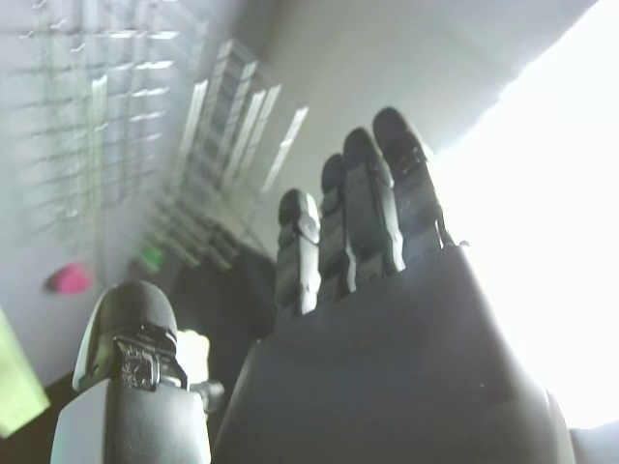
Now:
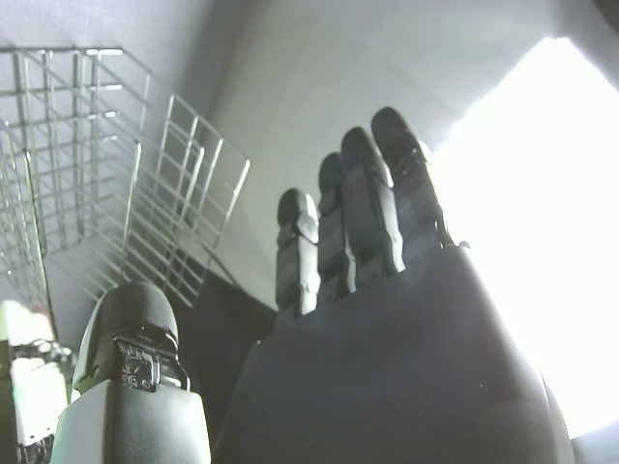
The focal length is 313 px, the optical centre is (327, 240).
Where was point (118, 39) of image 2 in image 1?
out of view
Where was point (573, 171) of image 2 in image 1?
out of view
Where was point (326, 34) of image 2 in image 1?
out of view
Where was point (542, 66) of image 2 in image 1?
[607, 23]
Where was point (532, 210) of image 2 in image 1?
[585, 180]
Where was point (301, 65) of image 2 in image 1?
[347, 24]
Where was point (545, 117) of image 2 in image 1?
[607, 79]
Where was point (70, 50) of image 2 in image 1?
out of view
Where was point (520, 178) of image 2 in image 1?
[575, 145]
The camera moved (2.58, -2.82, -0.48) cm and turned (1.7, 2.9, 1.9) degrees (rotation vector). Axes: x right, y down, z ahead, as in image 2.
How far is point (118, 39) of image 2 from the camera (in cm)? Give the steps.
Match in image 1: out of view, so can't triangulate
Depth ≈ 23.6 cm
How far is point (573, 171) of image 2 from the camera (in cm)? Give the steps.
Match in image 1: out of view, so can't triangulate
Depth ≈ 31.2 cm
